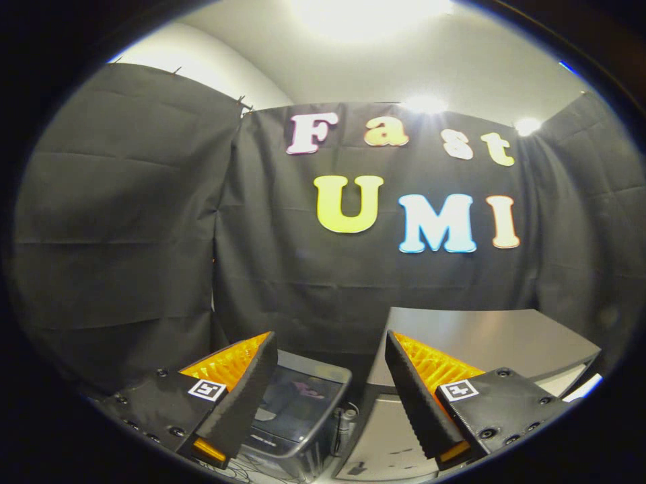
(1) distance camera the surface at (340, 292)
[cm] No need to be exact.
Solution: 85 centimeters
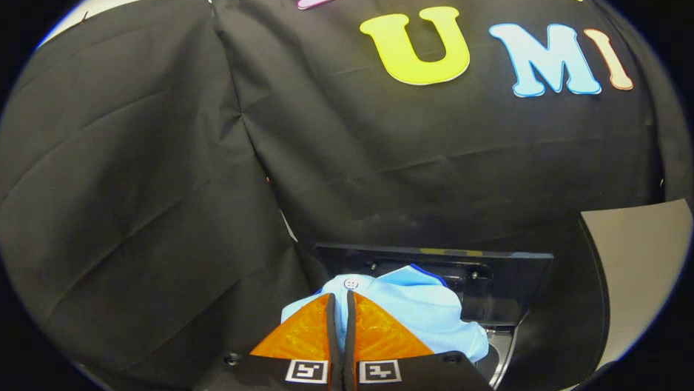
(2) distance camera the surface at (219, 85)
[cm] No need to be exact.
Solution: 61 centimeters
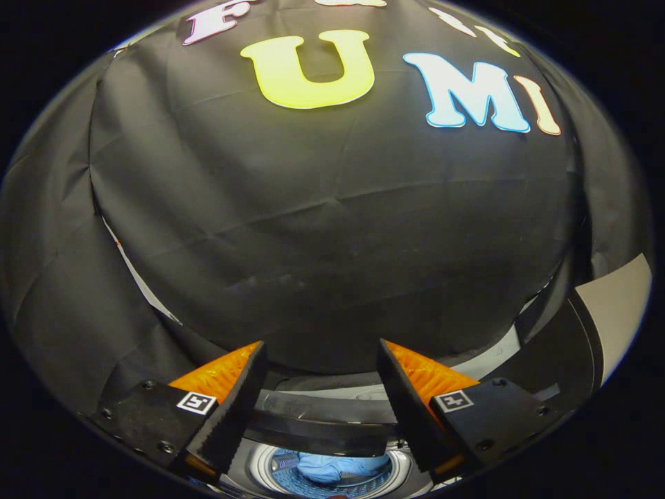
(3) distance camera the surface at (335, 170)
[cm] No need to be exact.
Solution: 49 centimeters
